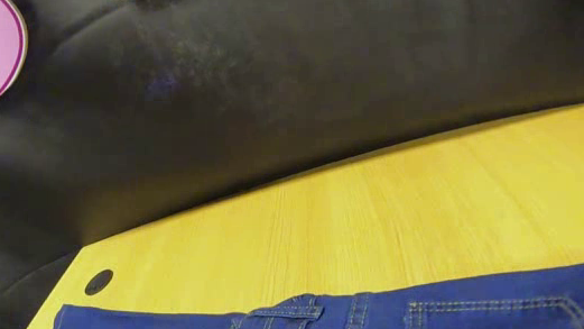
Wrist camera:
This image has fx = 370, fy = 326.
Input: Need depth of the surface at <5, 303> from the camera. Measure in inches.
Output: ~19.9in
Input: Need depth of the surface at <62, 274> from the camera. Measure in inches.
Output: ~20.6in
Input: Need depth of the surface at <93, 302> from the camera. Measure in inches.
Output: ~15.3in
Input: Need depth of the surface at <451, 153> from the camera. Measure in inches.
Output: ~16.8in
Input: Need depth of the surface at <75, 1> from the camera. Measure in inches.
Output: ~14.4in
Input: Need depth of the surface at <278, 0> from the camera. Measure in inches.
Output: ~15.8in
